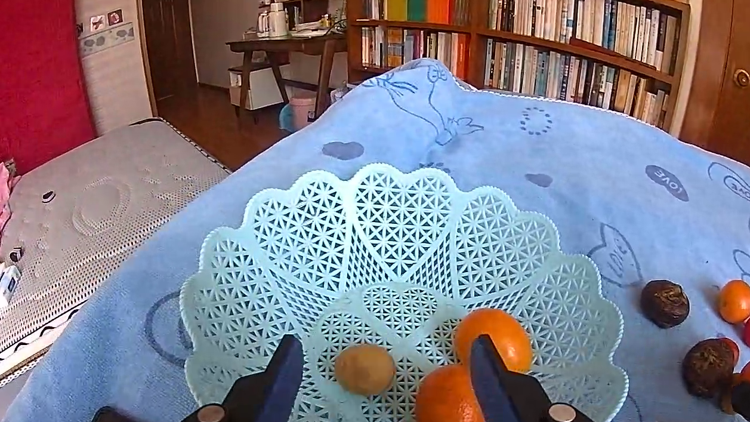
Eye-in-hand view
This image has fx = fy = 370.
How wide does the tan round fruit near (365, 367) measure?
~3.0 centimetres
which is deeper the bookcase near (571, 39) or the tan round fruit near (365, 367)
the bookcase
